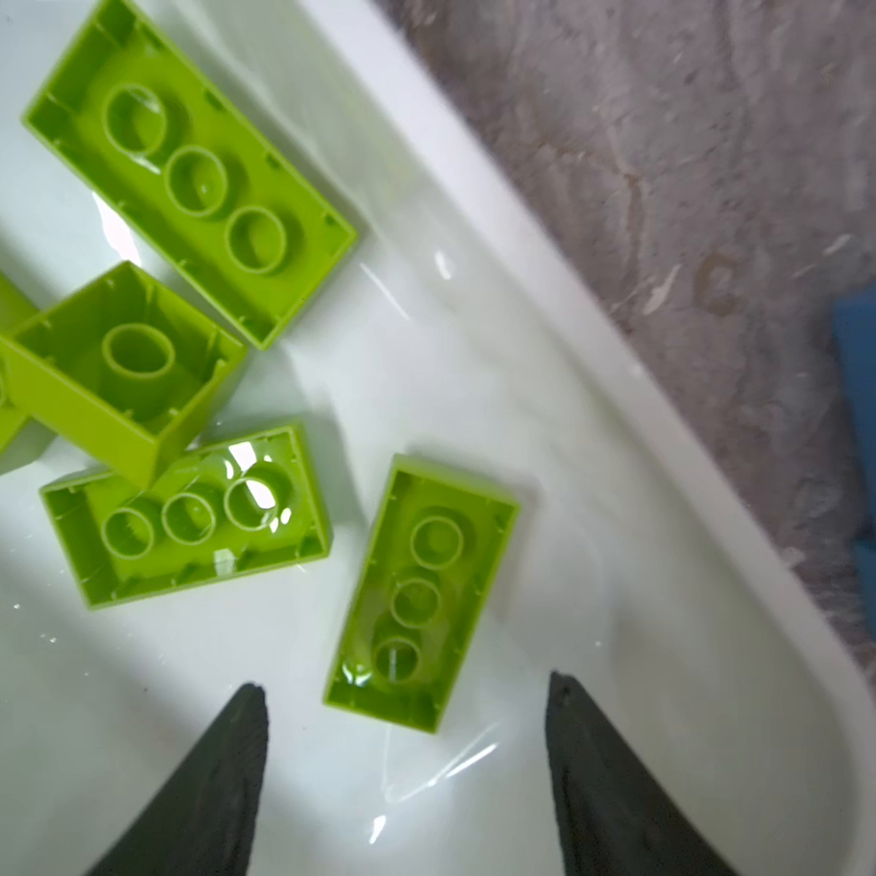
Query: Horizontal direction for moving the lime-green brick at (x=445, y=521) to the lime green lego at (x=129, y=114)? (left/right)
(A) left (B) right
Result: A
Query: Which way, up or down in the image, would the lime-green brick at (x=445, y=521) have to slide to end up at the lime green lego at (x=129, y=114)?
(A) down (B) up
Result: B
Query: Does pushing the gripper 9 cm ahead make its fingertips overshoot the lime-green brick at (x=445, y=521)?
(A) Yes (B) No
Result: A
